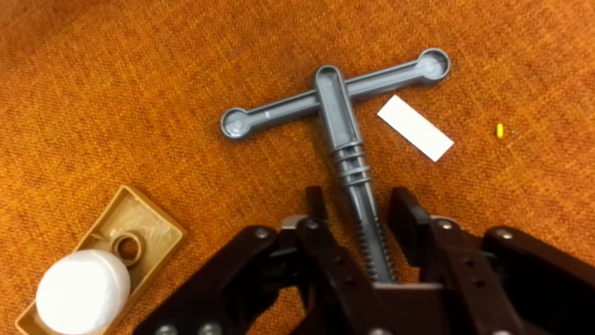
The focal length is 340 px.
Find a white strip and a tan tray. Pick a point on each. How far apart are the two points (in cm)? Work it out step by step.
White strip: pixel (403, 119), depth ~ 16.4 cm
Tan tray: pixel (133, 219), depth ~ 17.1 cm
Difference across the image ~ 14.2 cm
Depth difference = 17.1 - 16.4 = 0.7 cm
Distance = sqrt(difference across the image**2 + depth difference**2) = sqrt(14.2**2 + 0.7**2) = 14.2 cm
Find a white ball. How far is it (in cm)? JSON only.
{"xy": [83, 290], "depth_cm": 14.0}
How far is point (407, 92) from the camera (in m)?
0.167
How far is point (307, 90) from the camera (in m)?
0.171
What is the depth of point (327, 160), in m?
0.167
